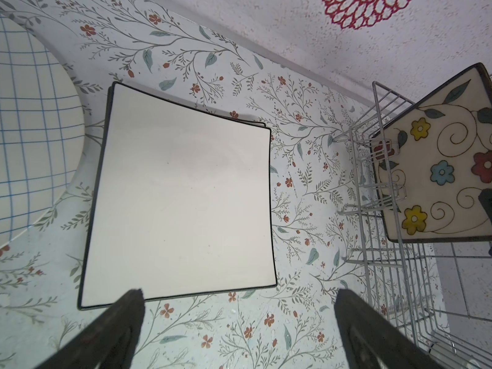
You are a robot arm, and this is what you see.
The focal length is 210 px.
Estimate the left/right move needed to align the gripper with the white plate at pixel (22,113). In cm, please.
About 22.0 cm to the left, I think.
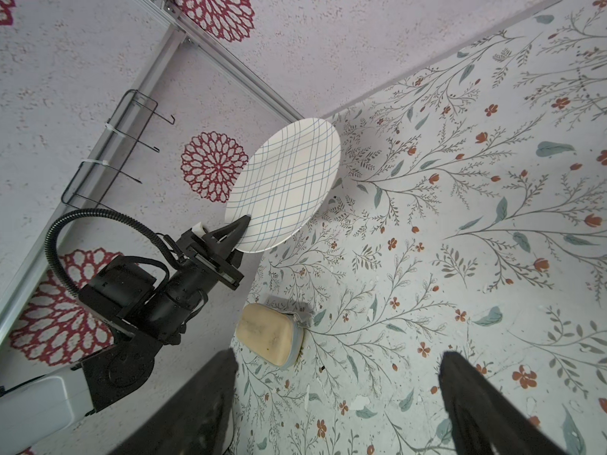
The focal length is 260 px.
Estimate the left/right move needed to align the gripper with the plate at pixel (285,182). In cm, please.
About 8.8 cm to the left, I think.
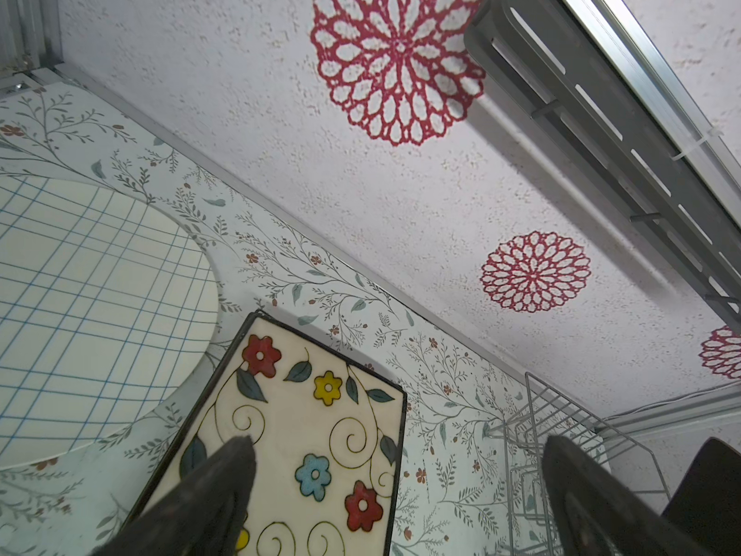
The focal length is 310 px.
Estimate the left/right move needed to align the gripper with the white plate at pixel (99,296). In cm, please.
About 28.4 cm to the left, I think.
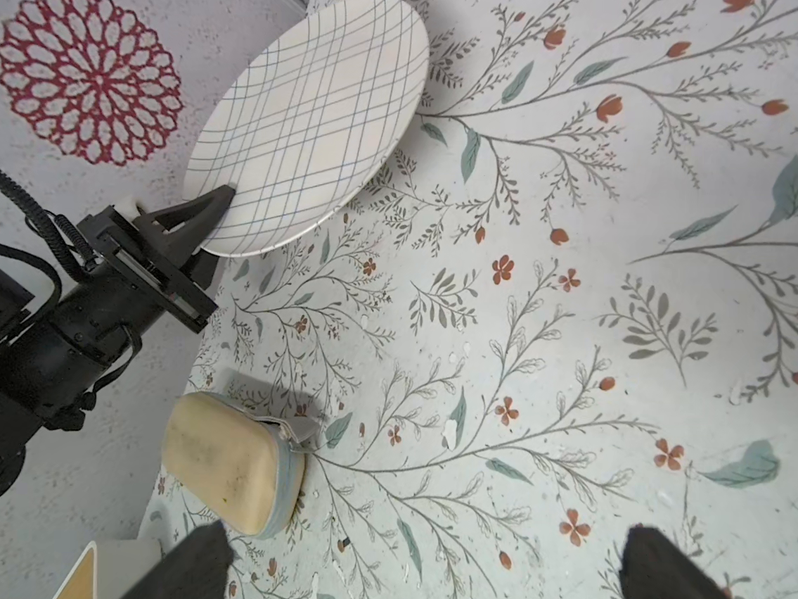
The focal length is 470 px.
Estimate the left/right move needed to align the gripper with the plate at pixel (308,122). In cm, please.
About 9.8 cm to the left, I think.
